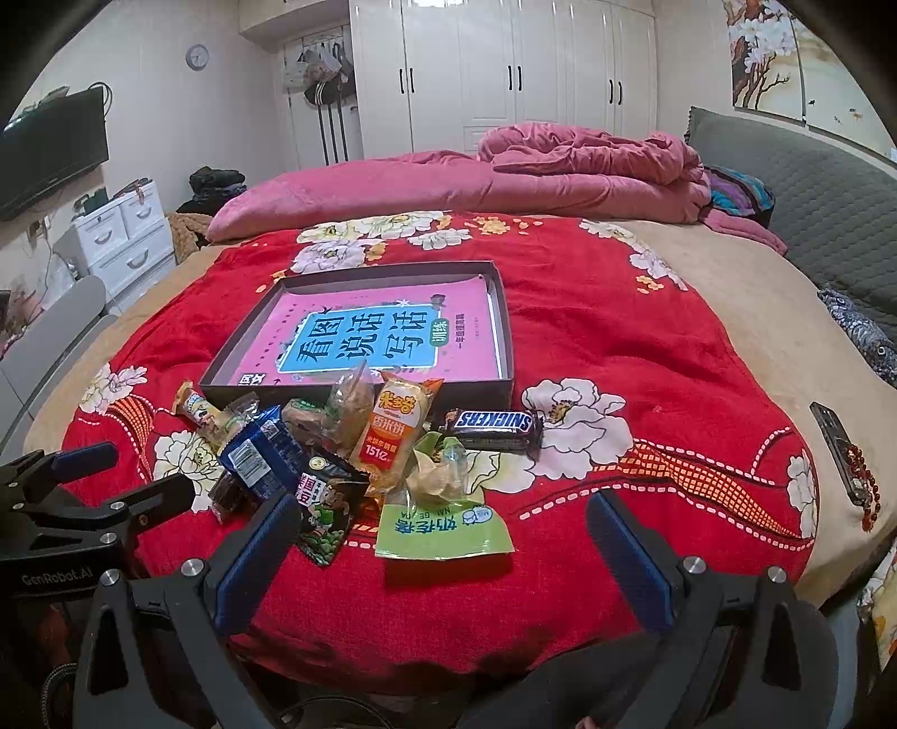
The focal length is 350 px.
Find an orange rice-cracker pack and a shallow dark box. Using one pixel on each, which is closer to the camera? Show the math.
Orange rice-cracker pack: at (393, 426), depth ≈ 23.0 cm
Shallow dark box: at (487, 393), depth ≈ 27.0 cm
Compare the depths: 23.0 < 27.0
Closer: orange rice-cracker pack
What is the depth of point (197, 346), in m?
0.390
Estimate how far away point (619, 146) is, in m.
0.726
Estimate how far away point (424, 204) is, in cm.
69.1
